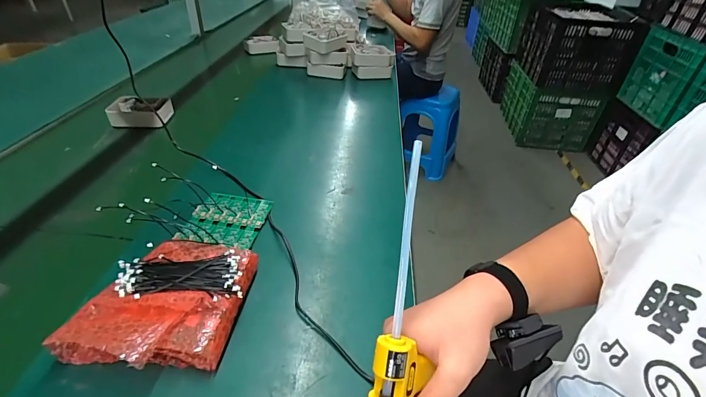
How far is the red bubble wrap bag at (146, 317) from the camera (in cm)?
44.8
